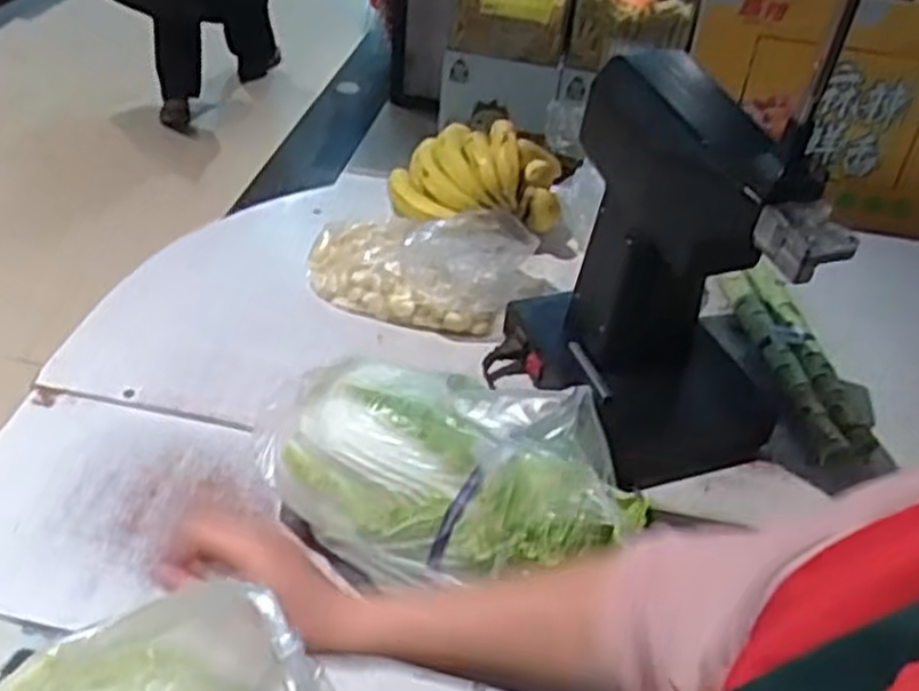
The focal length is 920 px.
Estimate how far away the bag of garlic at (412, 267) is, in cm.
114.1
